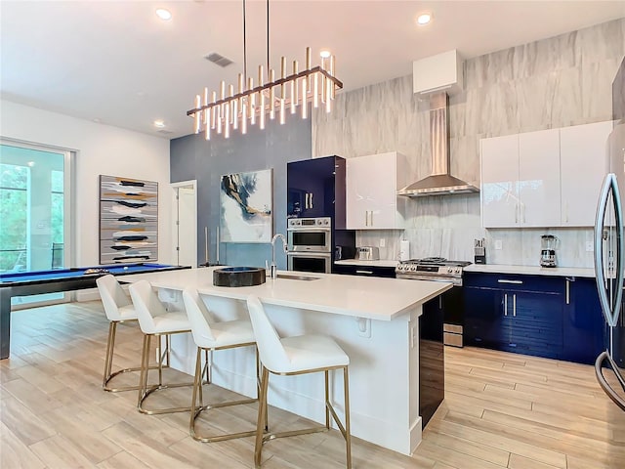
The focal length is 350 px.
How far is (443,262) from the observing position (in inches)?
164

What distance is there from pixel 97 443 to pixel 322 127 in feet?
15.7

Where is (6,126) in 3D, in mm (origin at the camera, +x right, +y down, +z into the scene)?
(-4815, -1697, 5492)

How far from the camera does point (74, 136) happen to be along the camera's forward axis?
630 cm

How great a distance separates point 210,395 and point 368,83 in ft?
14.4

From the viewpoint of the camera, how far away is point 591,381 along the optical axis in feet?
9.53

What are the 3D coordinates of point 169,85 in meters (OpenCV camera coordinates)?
(-2.06, -2.15, 5.04)

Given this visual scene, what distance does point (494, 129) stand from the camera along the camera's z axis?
4145 millimetres

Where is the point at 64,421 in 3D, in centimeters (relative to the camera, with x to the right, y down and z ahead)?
(-166, 125, 234)

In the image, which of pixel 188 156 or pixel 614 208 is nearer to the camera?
pixel 614 208

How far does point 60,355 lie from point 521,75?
5.88 metres

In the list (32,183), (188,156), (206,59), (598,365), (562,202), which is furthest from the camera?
(188,156)

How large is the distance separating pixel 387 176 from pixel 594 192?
7.06 ft

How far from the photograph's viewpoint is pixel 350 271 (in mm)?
4613

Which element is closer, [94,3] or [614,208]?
[614,208]

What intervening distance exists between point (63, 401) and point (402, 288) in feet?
8.66

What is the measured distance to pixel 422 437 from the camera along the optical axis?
211 cm

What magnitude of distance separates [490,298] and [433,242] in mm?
1110

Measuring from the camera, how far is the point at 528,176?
3717 mm

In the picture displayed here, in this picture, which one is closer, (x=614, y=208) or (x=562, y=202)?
(x=614, y=208)

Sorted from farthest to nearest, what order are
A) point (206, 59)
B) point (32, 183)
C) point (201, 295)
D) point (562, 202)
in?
1. point (32, 183)
2. point (206, 59)
3. point (562, 202)
4. point (201, 295)

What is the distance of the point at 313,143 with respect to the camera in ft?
18.6

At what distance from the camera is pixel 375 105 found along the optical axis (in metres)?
5.02
